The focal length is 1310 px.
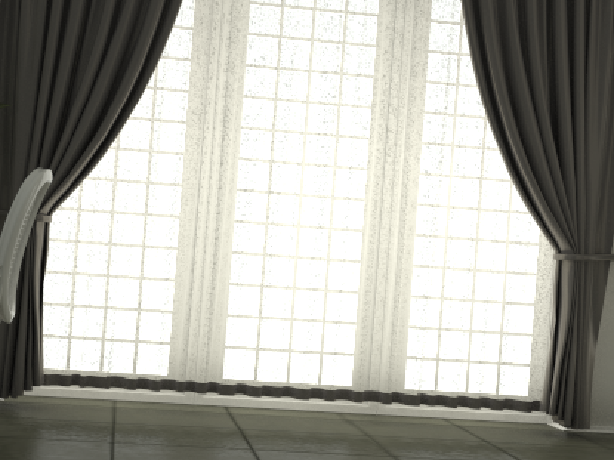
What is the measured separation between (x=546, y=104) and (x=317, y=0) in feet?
4.29

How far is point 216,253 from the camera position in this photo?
6671mm

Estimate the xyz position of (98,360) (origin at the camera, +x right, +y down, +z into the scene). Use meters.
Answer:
(-1.06, 0.66, 6.61)

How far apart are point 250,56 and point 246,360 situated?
5.14 ft

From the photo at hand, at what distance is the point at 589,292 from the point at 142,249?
2.32m

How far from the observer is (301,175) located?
677 cm

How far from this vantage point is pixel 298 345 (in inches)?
267

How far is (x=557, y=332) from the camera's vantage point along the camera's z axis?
6.77 metres

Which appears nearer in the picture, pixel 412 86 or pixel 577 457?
pixel 577 457

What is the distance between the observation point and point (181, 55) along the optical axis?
668 centimetres

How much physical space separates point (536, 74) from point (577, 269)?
1.03 meters

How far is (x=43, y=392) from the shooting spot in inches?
271

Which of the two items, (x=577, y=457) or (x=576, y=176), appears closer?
(x=577, y=457)

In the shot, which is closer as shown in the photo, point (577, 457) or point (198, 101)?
point (577, 457)

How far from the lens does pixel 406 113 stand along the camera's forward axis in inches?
269

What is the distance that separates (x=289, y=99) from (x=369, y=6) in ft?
2.17

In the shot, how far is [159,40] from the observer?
6.51 m

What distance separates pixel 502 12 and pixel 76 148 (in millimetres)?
2295

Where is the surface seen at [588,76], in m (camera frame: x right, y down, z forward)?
(1.47, -0.80, 6.81)

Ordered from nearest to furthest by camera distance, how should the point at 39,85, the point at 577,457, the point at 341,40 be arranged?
the point at 577,457, the point at 39,85, the point at 341,40

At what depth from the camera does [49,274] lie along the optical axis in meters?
6.62

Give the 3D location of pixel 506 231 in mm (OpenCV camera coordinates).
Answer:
(1068, 8, 6974)

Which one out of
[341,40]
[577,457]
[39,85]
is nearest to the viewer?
[577,457]
